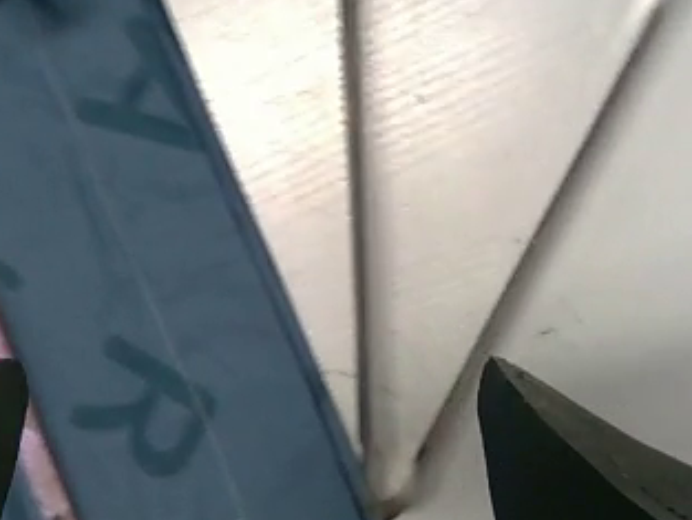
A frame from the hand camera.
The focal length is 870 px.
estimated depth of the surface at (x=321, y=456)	35.2 centimeters
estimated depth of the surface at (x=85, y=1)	35.0 centimeters
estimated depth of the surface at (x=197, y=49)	34.8 centimeters
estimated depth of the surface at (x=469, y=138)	33.9 centimeters
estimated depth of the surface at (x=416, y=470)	35.1 centimeters
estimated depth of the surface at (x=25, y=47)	35.4 centimeters
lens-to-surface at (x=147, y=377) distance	35.8 centimeters
